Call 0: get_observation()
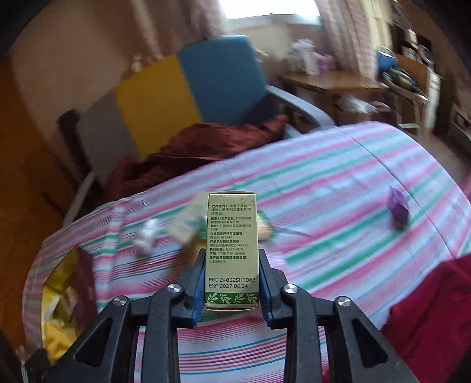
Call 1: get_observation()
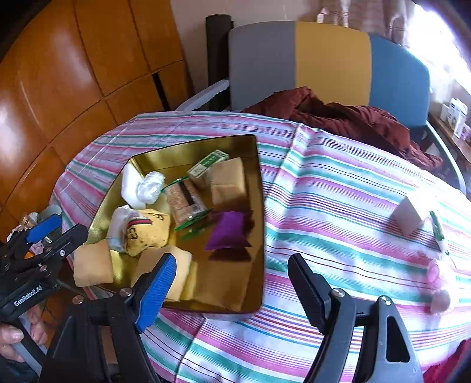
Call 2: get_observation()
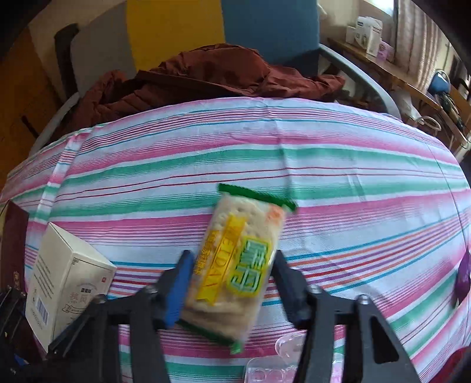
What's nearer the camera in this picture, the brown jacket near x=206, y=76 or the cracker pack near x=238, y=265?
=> cracker pack
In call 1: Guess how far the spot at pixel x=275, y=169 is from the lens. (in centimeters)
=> 31.5
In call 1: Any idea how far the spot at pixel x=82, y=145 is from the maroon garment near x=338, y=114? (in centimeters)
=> 111.6
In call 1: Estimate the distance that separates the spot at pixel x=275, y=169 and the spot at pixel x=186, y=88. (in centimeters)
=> 130.1
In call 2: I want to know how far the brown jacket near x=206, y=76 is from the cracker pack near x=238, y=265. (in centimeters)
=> 32.1
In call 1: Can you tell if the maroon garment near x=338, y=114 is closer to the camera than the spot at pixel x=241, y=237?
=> nope
